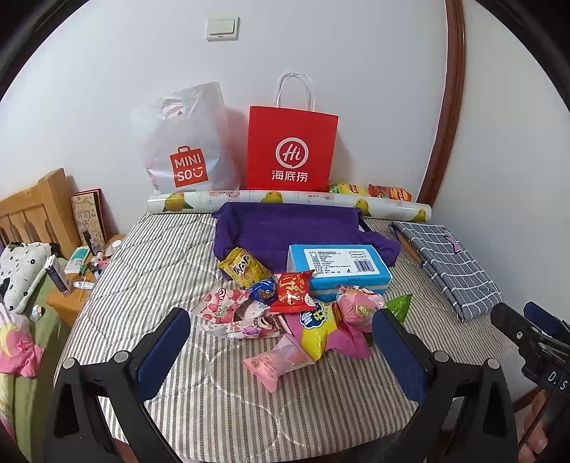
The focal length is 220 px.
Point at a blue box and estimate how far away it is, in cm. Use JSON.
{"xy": [338, 271], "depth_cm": 31.2}
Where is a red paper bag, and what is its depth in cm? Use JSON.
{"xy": [292, 150], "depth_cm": 51.8}
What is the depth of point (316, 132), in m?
0.496
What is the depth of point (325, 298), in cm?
31.7
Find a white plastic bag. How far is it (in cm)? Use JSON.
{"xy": [185, 142], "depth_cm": 44.3}
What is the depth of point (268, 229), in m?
0.491
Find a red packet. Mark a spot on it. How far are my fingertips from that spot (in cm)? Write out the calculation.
Where the fingertips would meet: pixel (280, 304), depth ≈ 13.1 cm
Red packet: pixel (294, 292), depth ≈ 25.8 cm
Forward = object depth - fingertip depth = 25.8 - 13.1 = 12.7 cm
Right of the fingertips ≈ 1.6 cm
Down from the fingertips ≈ 1.9 cm
Distance = sqrt(forward^2 + right^2 + down^2) = sqrt(12.7^2 + 1.6^2 + 1.9^2) = 12.9 cm
